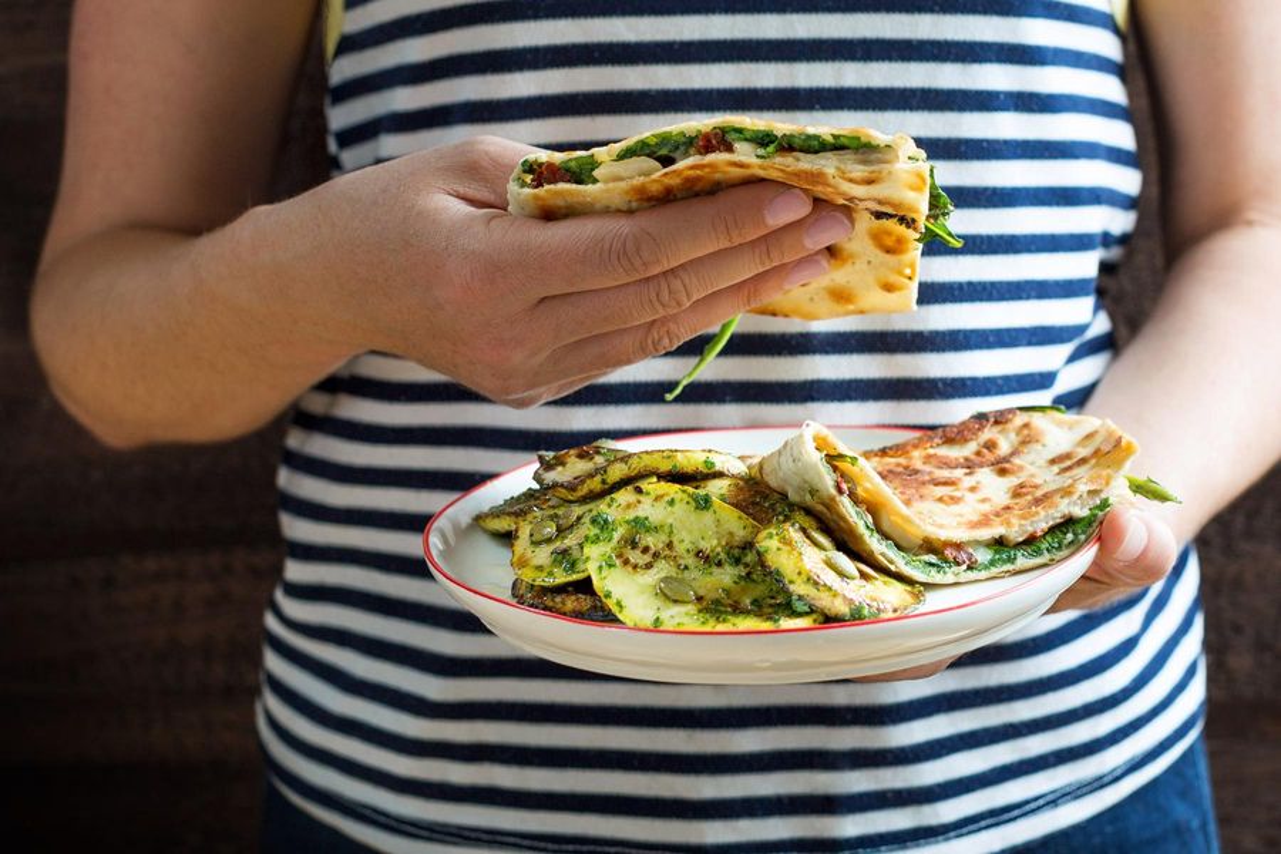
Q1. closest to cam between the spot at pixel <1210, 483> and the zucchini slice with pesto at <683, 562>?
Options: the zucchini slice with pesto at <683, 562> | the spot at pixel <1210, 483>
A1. the zucchini slice with pesto at <683, 562>

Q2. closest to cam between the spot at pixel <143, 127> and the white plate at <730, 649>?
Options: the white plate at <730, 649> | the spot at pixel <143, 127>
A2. the white plate at <730, 649>

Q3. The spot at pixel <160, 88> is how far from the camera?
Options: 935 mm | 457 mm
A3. 935 mm

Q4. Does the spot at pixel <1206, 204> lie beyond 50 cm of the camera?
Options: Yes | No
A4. Yes

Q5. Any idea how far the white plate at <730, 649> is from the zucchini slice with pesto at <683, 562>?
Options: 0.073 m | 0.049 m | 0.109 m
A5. 0.073 m

